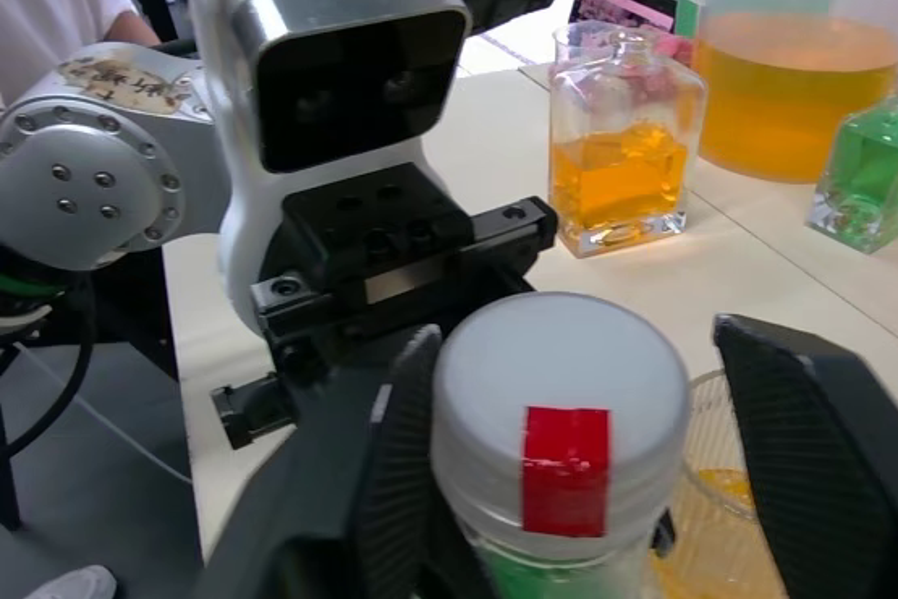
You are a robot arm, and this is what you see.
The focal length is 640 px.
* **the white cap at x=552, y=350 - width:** 0.034 metres
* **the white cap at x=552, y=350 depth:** 0.093 metres
